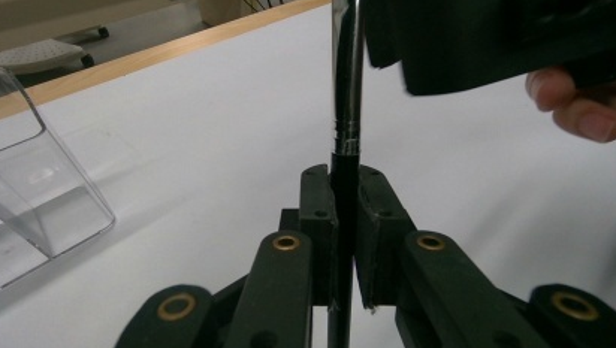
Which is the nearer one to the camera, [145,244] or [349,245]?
[349,245]

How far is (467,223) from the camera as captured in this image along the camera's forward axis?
22.8 cm

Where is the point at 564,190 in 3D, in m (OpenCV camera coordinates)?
(0.195, 0.013, 0.245)

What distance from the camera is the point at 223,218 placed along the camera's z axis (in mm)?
235

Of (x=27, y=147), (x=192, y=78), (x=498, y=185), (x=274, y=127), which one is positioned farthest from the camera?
(x=192, y=78)

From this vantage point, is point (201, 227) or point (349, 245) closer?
point (349, 245)

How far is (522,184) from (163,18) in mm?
2290

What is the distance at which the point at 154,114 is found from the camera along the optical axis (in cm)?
32.2

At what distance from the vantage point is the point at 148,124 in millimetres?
311

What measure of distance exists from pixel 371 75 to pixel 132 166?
0.26 metres

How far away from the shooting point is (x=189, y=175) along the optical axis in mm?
265

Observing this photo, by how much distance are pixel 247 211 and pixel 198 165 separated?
6.9cm

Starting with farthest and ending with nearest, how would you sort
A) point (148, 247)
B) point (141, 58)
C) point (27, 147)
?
point (141, 58), point (148, 247), point (27, 147)

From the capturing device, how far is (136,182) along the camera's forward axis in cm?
26.0

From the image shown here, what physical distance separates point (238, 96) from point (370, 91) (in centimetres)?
13.9

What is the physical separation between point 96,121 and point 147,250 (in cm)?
17.3

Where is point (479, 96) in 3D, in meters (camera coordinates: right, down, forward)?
(0.176, -0.080, 0.332)

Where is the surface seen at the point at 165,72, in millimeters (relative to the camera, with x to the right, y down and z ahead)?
(-168, -120, 380)

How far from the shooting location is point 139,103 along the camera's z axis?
336 mm

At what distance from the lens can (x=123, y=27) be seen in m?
1.94

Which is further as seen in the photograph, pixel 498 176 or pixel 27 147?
pixel 498 176

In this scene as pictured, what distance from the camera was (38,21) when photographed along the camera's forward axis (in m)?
1.09

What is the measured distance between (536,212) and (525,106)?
0.14 m
